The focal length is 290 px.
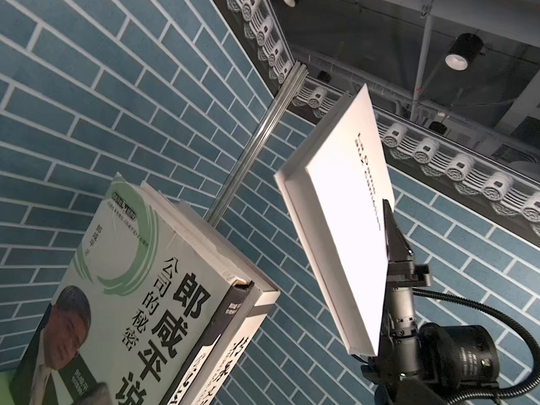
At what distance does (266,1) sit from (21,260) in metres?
0.69

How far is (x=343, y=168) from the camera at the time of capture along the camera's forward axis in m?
0.26

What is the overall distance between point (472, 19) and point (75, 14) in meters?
2.31

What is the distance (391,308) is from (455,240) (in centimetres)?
44.6

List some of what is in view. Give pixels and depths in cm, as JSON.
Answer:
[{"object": "standing books", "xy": [163, 300], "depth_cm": 24.8}, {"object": "white book", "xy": [348, 229], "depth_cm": 25.0}]

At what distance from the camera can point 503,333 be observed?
0.63 m

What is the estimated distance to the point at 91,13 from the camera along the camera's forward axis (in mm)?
414

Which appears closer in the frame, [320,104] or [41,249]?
[41,249]

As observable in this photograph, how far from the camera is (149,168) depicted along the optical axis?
633mm

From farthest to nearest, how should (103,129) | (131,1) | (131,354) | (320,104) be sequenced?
(320,104), (103,129), (131,1), (131,354)

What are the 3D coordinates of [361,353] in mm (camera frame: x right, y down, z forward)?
(85, 133, 271)

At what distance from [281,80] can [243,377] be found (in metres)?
0.80

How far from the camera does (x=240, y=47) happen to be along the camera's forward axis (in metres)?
0.67

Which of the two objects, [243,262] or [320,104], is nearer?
[243,262]

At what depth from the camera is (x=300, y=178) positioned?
0.671 feet

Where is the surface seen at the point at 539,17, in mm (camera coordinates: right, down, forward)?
(1472, -943, 1779)

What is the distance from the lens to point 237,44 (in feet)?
2.15

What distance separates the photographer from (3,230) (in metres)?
0.45
